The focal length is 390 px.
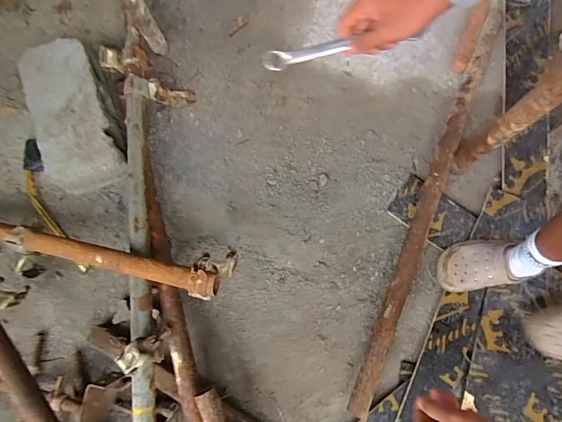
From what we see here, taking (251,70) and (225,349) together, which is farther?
(251,70)

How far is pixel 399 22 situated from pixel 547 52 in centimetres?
99.0

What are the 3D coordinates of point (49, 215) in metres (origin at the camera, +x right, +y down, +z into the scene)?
(-0.627, 0.011, 1.046)

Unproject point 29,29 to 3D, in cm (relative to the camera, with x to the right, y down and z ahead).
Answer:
(-75.0, -54.1, 115.1)

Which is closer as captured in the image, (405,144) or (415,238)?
(415,238)

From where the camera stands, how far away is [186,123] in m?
1.098

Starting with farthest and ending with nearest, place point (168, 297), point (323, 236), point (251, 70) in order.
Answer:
1. point (251, 70)
2. point (323, 236)
3. point (168, 297)

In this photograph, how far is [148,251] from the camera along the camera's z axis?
917 mm

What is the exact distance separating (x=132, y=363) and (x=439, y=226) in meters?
0.805

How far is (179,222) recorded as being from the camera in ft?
3.448

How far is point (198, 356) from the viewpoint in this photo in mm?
979

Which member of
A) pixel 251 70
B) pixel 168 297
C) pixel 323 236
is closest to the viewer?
pixel 168 297

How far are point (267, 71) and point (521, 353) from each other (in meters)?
0.990

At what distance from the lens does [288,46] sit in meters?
1.145

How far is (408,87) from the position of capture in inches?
44.03

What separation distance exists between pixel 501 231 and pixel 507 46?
55.0 cm

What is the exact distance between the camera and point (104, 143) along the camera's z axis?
3.155 feet

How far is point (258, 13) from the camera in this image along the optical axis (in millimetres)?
1132

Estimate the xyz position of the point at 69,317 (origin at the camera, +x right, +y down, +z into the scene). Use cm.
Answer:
(-55.0, 27.8, 100.6)

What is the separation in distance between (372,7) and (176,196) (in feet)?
2.493

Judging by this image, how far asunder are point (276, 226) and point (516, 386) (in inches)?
27.20

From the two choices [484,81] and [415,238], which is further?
[484,81]

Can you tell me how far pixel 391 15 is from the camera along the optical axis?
42.7 cm
